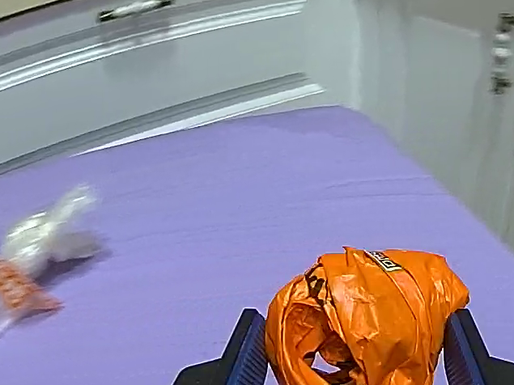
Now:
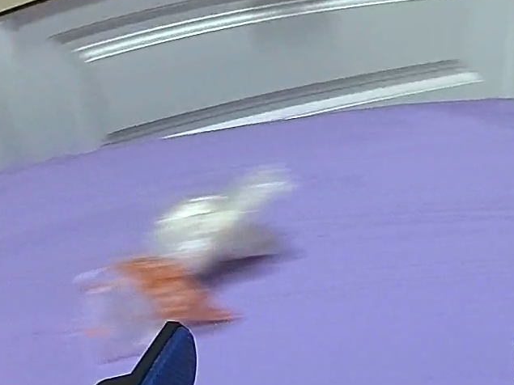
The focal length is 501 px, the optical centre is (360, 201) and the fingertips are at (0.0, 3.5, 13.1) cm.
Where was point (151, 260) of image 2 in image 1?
out of view
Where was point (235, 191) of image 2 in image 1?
[56, 206]
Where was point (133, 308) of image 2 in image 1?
out of view
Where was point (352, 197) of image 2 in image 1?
[159, 205]
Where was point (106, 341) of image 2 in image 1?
out of view
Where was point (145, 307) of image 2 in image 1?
out of view
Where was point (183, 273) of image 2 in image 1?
[18, 272]
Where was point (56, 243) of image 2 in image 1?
out of view
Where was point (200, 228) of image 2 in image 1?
[33, 237]
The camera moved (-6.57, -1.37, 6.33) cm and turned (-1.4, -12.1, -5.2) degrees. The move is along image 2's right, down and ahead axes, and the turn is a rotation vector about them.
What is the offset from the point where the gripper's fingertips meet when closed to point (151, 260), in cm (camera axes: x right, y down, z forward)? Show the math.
Match in image 1: out of view, so can't triangulate
Depth ≈ 21.3 cm
Right of the camera ≈ -9.5 cm
Down from the camera ≈ 2.7 cm
From the fingertips = (right, down, depth) - fingertips = (-9.5, 2.7, 21.3) - (0.0, 3.5, 13.1) = (-9.5, -0.8, 8.2) cm
Would closing now pinch that exact spot? no
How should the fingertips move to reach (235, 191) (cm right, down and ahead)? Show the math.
Match in image 1: (56, 206)
Lens distortion: too large to triangulate
Depth ≈ 24.6 cm
Right of the camera ≈ -6.3 cm
Down from the camera ≈ -0.5 cm
From the fingertips = (right, down, depth) - fingertips = (-6.3, -0.5, 24.6) - (0.0, 3.5, 13.1) = (-6.3, -4.0, 11.5) cm
Would closing now pinch that exact spot? no
